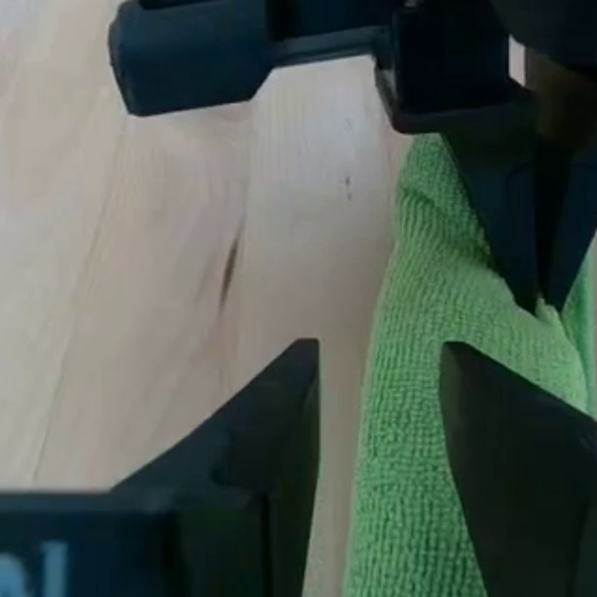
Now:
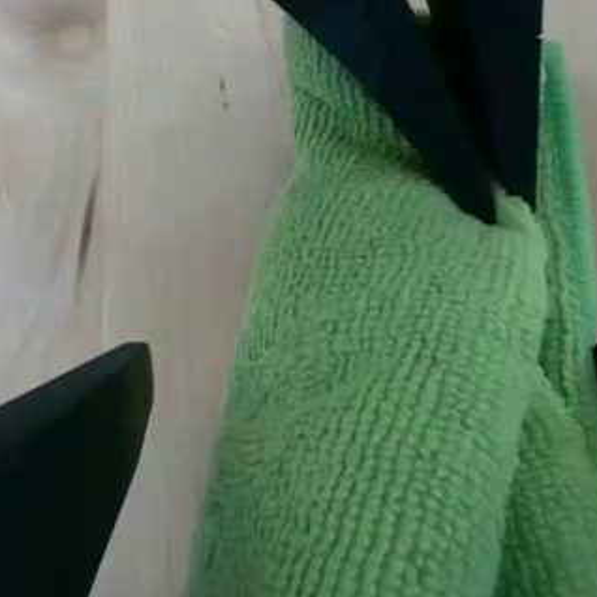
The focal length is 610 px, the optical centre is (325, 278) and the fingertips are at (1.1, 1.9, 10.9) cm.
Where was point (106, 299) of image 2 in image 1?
[241, 330]
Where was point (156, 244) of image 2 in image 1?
[283, 296]
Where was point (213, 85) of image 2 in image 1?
[340, 178]
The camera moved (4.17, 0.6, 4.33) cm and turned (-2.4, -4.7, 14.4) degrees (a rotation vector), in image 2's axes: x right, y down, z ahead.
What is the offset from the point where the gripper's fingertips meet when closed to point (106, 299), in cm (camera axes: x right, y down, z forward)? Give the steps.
Match in image 1: (241, 330)
Lens distortion: small
Corrected for the turn = (241, 330) rotated by (2.4, 4.7, -14.4) degrees = (303, 317)
Disparity in x = 303 - 106 = 197 px
Pixels from centre = 303 - 325 = -22 px
Depth = (focal length * move right - pixels from centre * move ahead) / disparity = (610 * 4.17 - (-22) * 4.33) / 197 = (2543.7 - (-95.26)) / 197 = 2638.96 / 197 = 13.4 cm
Right of the camera = (x - centre x) * depth / focal length = (106 - 325) * 13.4 / 610 = -4.8 cm
Down from the camera = (y - centre y) * depth / focal length = (299 - 278) * 13.4 / 610 = 0.5 cm
From the fingertips = (right, down, depth) - fingertips = (-4.8, 0.5, 13.4) - (1.1, 1.9, 10.9) = (-5.9, -1.4, 2.5) cm
Between the fingers? no
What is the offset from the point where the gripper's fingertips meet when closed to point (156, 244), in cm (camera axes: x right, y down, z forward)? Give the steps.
Match in image 1: (283, 296)
Lens distortion: small
Corrected for the turn = (283, 296) rotated by (2.4, 4.7, -14.4) degrees = (335, 274)
Disparity in x = 335 - 156 = 179 px
Pixels from centre = 335 - 325 = 10 px
Depth = (focal length * move right - pixels from centre * move ahead) / disparity = (610 * 4.17 - 10 * 4.33) / 179 = (2543.7 - 43.3) / 179 = 2500.4 / 179 = 14.0 cm
Right of the camera = (x - centre x) * depth / focal length = (156 - 325) * 14.0 / 610 = -3.9 cm
Down from the camera = (y - centre y) * depth / focal length = (244 - 278) * 14.0 / 610 = -0.8 cm
From the fingertips = (right, down, depth) - fingertips = (-3.9, -0.8, 14.0) - (1.1, 1.9, 10.9) = (-5.0, -2.7, 3.1) cm
Between the fingers? no
